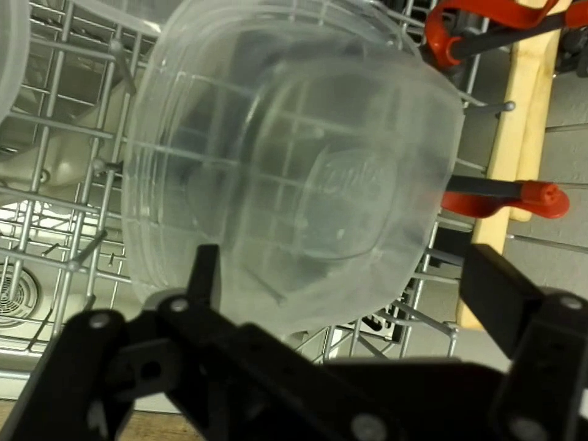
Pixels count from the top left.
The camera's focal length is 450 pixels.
Distance of the spot at (393, 287) from the lens? Roughly 24.0 cm from the viewpoint.
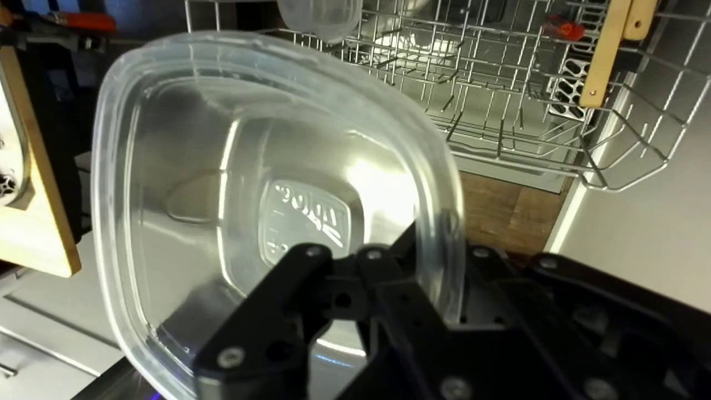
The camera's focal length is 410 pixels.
Distance of the spot at (94, 366) from the lens? Roughly 106.8 cm from the viewpoint.
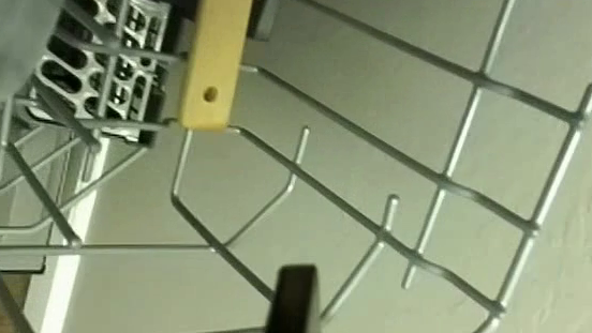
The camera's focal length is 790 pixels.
Distance of the spot at (440, 188) from the lens? Roughly 29.8 cm from the viewpoint.
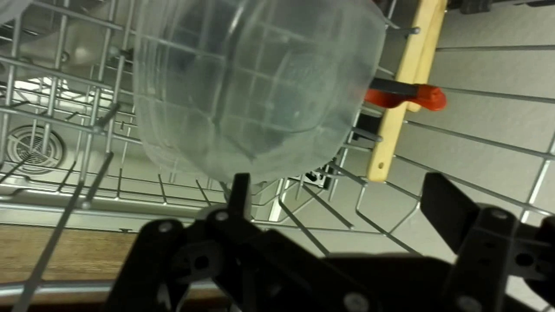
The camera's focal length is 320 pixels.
Distance of the translucent rounded plastic container at (260, 95) from the lens? Roughly 19.4 cm from the viewpoint.
